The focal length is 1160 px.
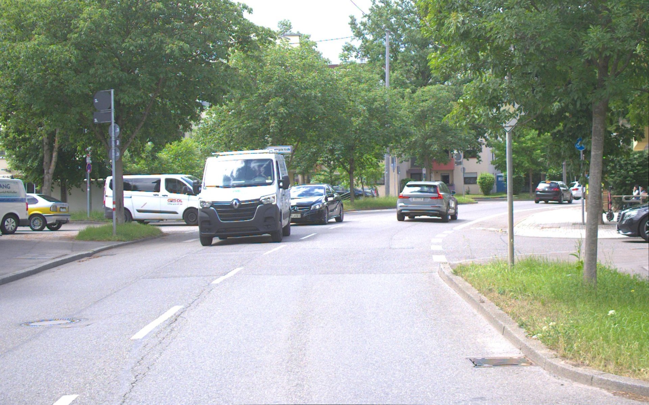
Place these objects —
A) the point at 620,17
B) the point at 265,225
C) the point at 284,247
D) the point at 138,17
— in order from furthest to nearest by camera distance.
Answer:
the point at 138,17
the point at 265,225
the point at 284,247
the point at 620,17

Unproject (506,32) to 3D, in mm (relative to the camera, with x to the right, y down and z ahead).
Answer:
(1814, -1620, 11397)

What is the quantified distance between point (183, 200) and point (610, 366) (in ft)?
120

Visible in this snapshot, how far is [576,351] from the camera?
923 centimetres

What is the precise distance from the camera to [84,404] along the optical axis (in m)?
7.76

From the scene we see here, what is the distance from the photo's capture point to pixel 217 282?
17.4 metres

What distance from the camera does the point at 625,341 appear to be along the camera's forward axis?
30.0 feet

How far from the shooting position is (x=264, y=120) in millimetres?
54085

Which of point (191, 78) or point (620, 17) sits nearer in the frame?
point (620, 17)

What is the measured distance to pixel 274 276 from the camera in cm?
1879

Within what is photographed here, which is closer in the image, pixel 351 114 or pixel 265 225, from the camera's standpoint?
pixel 265 225

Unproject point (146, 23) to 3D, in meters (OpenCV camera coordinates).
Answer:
(-5.63, -5.58, 37.11)

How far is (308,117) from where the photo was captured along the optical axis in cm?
5741

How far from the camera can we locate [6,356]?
33.8 ft

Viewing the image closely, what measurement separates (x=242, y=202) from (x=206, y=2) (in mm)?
9403

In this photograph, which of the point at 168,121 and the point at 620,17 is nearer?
the point at 620,17

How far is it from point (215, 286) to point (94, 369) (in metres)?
7.62

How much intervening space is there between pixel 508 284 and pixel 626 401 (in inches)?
274

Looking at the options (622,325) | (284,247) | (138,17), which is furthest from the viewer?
(138,17)

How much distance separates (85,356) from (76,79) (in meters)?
24.6

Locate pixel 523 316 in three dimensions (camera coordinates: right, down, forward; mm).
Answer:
(2055, 1197, 11855)

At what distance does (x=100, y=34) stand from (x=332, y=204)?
10.4 meters

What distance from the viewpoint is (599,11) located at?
1267cm
